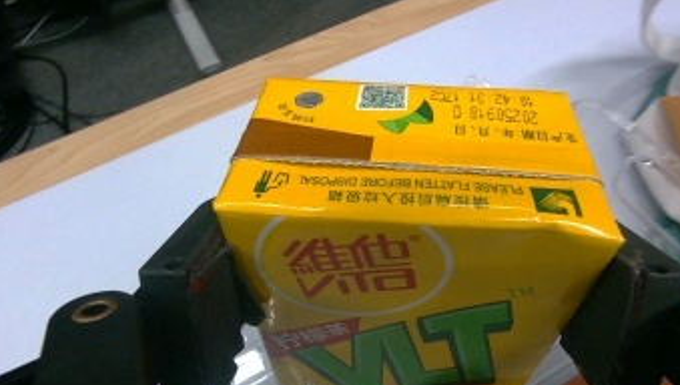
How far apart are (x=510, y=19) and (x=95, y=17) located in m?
1.684

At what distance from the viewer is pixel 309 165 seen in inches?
3.13

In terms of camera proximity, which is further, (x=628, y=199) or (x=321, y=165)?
(x=628, y=199)

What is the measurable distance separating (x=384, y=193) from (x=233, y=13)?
170.4 centimetres

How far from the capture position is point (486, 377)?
0.336 feet

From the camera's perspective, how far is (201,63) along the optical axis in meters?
1.394

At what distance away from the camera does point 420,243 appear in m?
0.074

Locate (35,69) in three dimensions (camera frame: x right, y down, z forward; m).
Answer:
(-1.044, -0.422, 1.528)

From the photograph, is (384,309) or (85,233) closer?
(384,309)

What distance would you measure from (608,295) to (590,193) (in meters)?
0.018

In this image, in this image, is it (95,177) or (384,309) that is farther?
(95,177)

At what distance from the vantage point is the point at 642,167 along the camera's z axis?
270 millimetres

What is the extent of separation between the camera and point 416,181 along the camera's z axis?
0.250ft

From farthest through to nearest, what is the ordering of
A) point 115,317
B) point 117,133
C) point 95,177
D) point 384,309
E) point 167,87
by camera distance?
point 167,87 > point 117,133 > point 95,177 > point 384,309 > point 115,317

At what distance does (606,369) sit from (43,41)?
199.6 cm

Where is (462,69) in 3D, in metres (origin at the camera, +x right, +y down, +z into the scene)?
(0.103, -0.103, 0.365)

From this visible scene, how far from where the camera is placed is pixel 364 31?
442mm

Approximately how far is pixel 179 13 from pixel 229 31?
19.5 cm

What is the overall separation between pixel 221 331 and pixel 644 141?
0.986ft

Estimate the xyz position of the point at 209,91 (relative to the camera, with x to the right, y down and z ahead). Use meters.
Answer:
(-0.120, -0.094, 0.410)

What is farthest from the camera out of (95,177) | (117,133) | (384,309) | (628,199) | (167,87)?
(167,87)

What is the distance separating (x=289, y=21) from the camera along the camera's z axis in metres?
1.536

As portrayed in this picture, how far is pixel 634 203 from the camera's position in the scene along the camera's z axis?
10.78 inches
